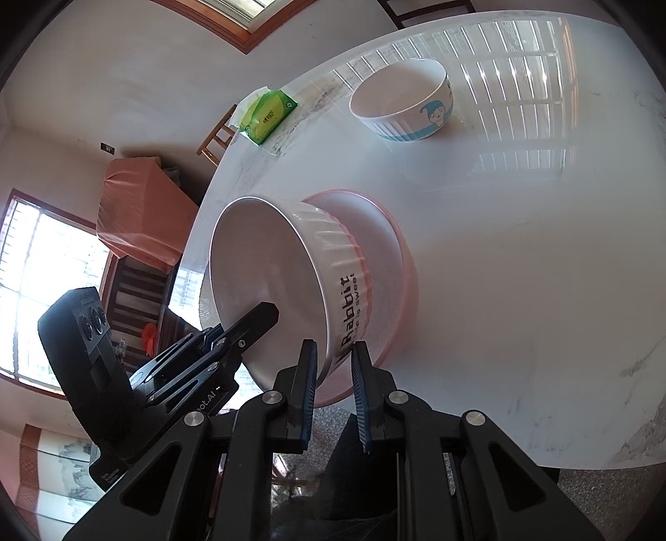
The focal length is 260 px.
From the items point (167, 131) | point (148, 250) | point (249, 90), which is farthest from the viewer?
point (148, 250)

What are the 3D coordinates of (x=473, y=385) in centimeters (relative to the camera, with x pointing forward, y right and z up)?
(15.4, 10.2, -7.5)

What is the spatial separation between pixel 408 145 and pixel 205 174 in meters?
2.409

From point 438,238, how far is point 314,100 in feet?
1.418

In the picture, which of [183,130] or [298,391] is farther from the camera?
[183,130]

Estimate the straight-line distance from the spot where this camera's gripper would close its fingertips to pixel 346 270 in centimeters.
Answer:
4.6

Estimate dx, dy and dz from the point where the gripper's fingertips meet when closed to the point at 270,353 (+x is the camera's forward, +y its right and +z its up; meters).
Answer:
(0.047, -0.045, -0.015)

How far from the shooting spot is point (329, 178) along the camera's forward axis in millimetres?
317

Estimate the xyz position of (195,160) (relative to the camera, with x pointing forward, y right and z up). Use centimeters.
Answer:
(187.1, -122.1, 109.0)

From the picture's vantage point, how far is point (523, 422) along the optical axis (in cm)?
12.0

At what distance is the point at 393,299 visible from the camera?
142mm

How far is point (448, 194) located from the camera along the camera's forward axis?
206 mm

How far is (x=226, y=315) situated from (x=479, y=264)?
19.6 cm

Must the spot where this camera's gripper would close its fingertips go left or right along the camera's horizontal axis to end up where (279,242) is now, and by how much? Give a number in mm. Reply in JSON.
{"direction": "left", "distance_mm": 36}

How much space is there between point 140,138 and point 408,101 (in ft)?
7.872

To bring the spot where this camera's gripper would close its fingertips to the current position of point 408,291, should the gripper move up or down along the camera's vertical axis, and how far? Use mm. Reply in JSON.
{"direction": "up", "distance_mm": 32}

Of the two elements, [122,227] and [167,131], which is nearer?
[167,131]

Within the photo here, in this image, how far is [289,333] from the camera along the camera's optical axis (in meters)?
0.180

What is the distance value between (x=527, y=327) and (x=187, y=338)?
26.1 centimetres

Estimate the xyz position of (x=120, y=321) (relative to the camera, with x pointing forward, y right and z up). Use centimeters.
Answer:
(208.3, -231.5, -42.2)

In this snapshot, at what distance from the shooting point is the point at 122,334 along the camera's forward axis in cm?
208.5

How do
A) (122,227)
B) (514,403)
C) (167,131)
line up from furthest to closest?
(122,227) → (167,131) → (514,403)

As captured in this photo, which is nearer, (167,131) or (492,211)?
(492,211)

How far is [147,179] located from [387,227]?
2.376 meters

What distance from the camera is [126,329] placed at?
6.976 ft

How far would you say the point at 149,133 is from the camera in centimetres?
144.8

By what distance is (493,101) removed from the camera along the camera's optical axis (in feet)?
0.623
